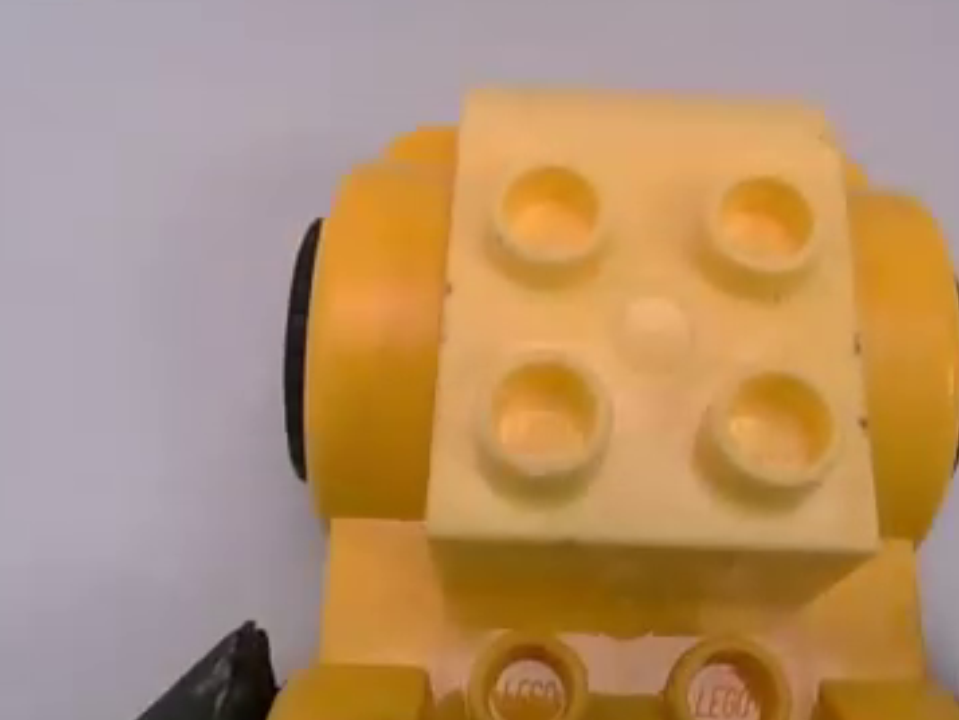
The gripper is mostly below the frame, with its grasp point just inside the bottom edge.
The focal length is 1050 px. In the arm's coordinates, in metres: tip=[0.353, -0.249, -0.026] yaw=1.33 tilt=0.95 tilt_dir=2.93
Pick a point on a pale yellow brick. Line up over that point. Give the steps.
Pale yellow brick: pixel (654, 334)
Spot straight below the gripper: (573, 694)
Gap right in the picture ≈ 0.008 m
Gap up in the picture ≈ 0.019 m
Picture right, in the arm's axes = (cos(yaw), sin(yaw)) = (cos(1.33), sin(1.33)) = (0.238, 0.971)
Picture up, in the arm's axes = (-sin(yaw), cos(yaw)) = (-0.971, 0.238)
Move = gap right × picture right + gap up × picture up = 0.008 × (0.238, 0.971) + 0.019 × (-0.971, 0.238) = (-0.017, 0.012) m
Target = tip + move = (0.353, -0.249) + (-0.017, 0.012) = (0.336, -0.237) m
Distance to move = √((-0.017)² + 0.012²) = 0.021 m
Lined up already (within 0.02 m)? 0.021 ≥ 0.02, so no
